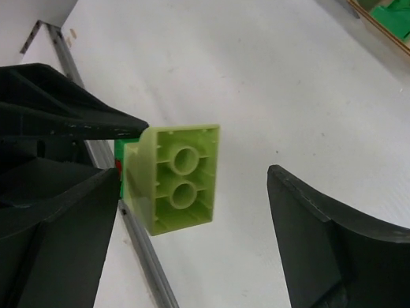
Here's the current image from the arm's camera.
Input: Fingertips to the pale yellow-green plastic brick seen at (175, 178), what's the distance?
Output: 0.012 metres
